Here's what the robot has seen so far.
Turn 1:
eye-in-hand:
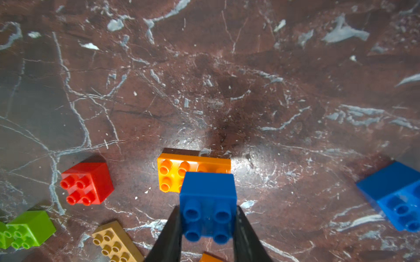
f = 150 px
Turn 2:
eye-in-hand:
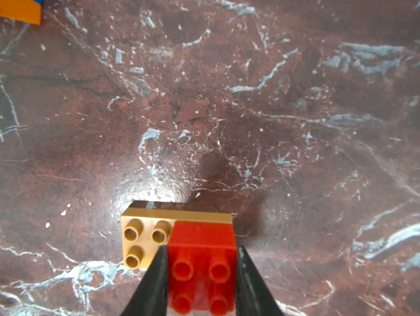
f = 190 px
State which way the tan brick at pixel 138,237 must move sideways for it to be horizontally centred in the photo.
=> right
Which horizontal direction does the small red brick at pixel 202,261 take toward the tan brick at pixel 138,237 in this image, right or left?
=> left
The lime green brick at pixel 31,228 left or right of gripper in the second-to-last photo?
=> left
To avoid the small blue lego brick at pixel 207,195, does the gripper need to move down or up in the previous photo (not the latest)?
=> down
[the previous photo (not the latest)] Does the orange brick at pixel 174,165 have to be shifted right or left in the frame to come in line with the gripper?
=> right
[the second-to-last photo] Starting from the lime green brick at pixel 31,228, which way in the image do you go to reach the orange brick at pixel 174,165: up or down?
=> up
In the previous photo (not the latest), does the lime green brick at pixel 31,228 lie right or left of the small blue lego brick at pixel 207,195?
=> left
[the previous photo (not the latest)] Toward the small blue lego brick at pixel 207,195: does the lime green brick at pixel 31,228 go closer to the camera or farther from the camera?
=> closer
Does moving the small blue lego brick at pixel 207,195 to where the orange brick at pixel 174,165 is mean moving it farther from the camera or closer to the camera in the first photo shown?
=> farther
